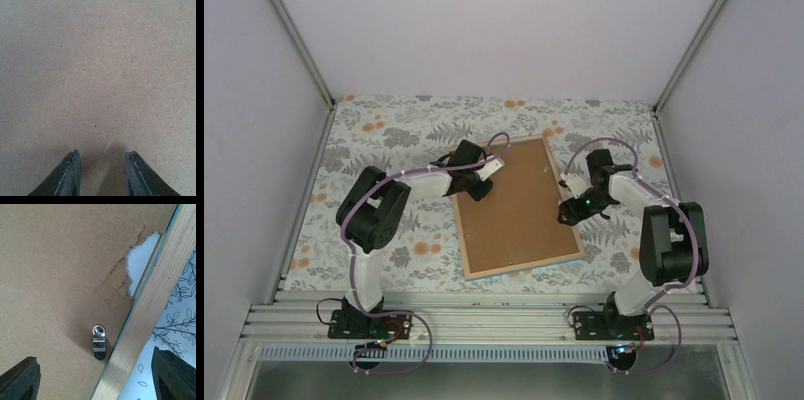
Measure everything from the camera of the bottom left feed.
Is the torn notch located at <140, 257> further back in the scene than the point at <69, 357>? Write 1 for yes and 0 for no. 0
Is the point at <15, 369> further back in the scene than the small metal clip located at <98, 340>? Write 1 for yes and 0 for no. 0
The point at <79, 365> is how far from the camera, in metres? The point at <79, 365> is at a depth of 0.129 metres.
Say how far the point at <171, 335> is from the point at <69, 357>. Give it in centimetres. The Euclidean distance from the point at <171, 335> to the point at <69, 357> measures 7.3 centimetres.
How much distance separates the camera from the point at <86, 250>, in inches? The point at <86, 250> is at a depth of 4.5 inches.
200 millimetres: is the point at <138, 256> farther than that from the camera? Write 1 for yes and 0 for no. 0
